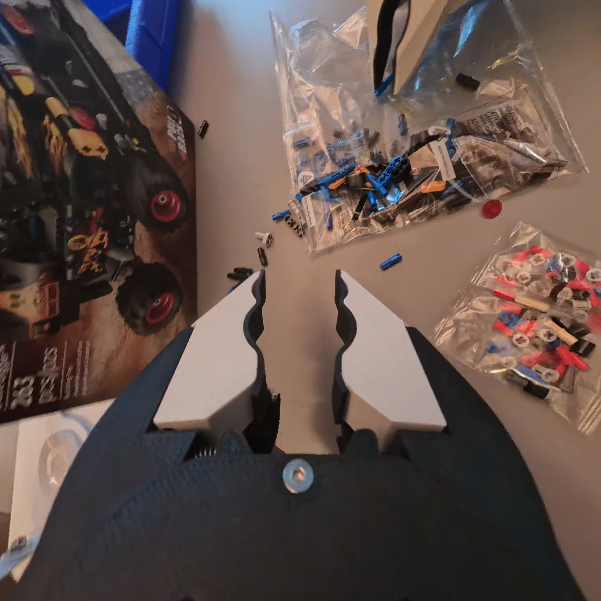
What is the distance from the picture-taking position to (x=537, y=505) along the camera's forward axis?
4.8 cm

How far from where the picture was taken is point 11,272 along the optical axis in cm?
11.7

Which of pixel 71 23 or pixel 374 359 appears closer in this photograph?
pixel 374 359

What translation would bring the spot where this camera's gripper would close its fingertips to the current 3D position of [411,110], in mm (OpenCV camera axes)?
(85, -130, 41)

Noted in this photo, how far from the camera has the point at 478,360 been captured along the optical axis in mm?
159

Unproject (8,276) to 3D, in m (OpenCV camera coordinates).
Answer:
(-0.135, -0.011, 0.117)

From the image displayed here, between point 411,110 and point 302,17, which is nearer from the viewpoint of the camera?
point 411,110

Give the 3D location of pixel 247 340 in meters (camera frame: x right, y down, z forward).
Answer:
(-0.018, 0.014, 0.088)

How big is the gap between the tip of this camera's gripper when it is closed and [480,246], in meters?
0.122

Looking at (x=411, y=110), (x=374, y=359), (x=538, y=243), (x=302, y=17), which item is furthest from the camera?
(x=302, y=17)

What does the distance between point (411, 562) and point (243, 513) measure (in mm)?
28

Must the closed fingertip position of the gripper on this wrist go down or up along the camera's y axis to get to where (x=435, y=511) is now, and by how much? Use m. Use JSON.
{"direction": "down", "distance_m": 0.053}

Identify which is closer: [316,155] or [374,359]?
[374,359]

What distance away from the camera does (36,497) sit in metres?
0.255

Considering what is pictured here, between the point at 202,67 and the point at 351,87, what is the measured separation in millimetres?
177

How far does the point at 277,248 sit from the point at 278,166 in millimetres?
76

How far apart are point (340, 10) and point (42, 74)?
240mm

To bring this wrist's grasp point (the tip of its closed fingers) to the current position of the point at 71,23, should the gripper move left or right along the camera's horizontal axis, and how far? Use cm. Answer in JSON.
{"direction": "left", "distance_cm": 14.3}

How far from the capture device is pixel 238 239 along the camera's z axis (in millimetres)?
229

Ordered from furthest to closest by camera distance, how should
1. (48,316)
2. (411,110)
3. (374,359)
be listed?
(411,110) > (48,316) > (374,359)

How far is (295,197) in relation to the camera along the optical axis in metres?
0.217

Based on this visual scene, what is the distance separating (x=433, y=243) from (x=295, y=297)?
4.26 inches

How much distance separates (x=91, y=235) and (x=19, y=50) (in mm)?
94

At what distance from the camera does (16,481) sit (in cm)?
27.0

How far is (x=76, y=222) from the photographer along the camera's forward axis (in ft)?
0.479

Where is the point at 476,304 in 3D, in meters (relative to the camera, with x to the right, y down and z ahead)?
(0.113, 0.003, 0.162)

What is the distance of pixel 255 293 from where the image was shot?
115 millimetres
